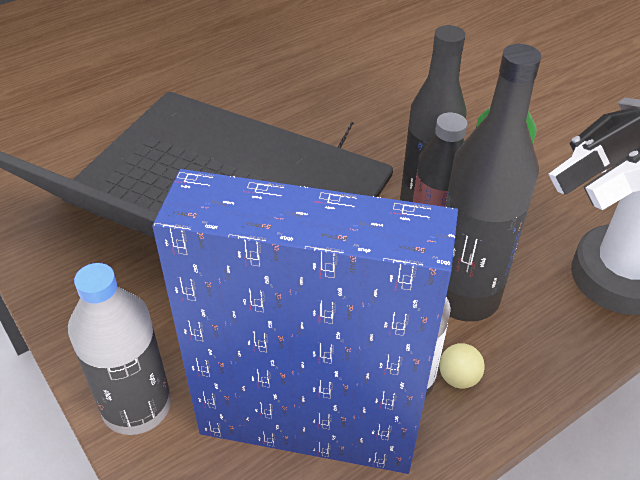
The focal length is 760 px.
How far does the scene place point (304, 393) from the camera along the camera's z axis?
0.610m

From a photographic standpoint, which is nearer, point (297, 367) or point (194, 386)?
point (297, 367)

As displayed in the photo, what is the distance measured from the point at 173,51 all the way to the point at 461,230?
61.1cm

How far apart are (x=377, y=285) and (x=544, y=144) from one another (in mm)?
576

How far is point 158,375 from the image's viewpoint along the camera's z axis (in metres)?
0.672

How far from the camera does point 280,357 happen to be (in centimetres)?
57.9

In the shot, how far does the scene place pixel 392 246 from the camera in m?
0.482

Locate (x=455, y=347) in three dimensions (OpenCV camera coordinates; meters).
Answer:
(0.129, 0.103, 0.722)

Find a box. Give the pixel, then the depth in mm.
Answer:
(305, 313), 531 mm

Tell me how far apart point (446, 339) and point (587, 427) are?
99.4 cm

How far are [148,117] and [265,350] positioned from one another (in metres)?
0.524

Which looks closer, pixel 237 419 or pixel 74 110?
pixel 237 419

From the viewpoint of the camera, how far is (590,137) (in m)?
0.433

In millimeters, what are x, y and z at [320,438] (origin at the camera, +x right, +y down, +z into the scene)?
(0, 173, 660)

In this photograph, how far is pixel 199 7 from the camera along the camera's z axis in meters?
1.209

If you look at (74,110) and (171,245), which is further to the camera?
(74,110)

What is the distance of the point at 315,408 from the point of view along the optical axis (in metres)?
0.624

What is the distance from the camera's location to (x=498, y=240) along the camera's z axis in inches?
27.55
